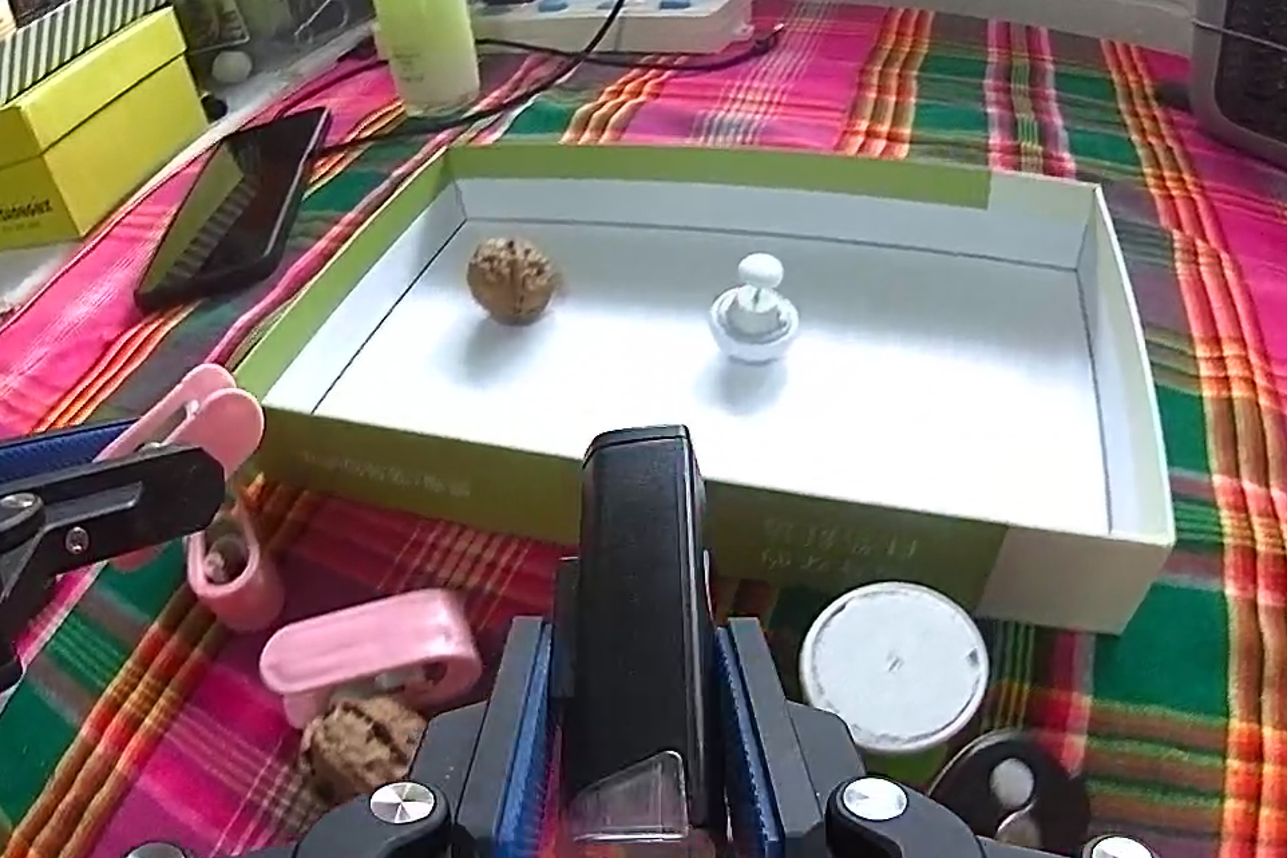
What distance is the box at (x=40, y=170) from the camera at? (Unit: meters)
0.376 m
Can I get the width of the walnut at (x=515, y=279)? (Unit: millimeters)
30 mm
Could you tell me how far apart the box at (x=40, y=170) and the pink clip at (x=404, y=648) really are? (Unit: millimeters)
415 mm
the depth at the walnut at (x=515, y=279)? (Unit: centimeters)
25.6 cm
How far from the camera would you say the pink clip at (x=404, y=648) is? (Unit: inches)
6.5 in
